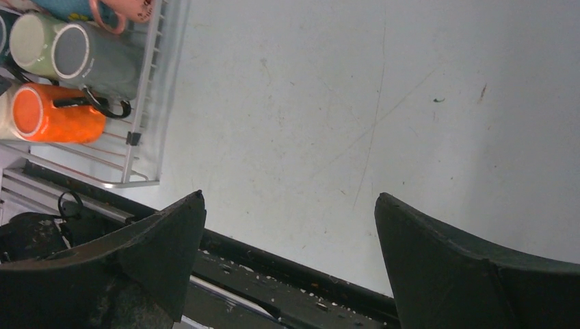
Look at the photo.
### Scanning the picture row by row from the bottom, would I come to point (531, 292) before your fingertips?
yes

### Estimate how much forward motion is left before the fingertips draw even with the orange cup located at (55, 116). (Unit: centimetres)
22.8

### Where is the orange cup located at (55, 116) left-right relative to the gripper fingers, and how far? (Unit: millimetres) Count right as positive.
-330

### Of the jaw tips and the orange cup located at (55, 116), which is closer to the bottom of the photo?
the jaw tips

